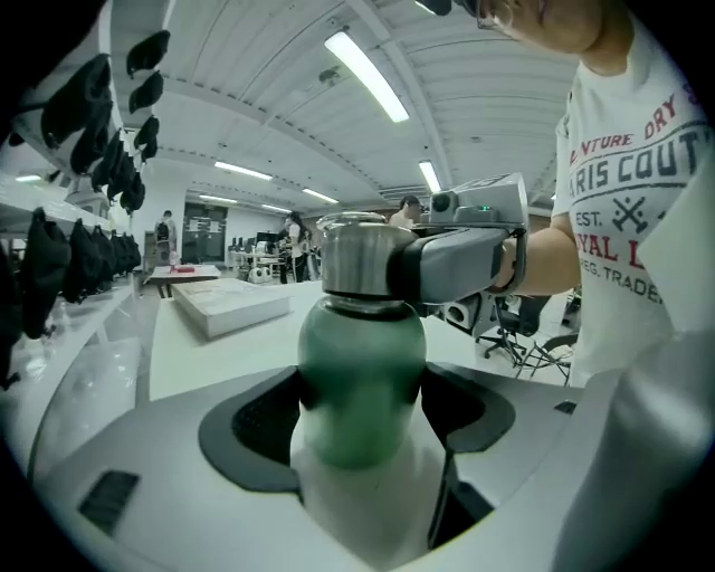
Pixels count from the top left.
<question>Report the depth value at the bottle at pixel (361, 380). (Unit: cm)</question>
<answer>7.7 centimetres</answer>
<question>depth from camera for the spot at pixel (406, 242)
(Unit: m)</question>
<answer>0.065 metres</answer>
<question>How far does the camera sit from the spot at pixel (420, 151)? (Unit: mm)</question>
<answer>2417 millimetres</answer>
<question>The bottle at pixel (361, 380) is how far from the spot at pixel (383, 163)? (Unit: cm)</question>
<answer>395.6 centimetres</answer>
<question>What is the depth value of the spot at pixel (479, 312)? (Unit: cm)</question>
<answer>12.8 centimetres</answer>
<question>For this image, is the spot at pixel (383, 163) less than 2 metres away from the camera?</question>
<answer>Nope</answer>
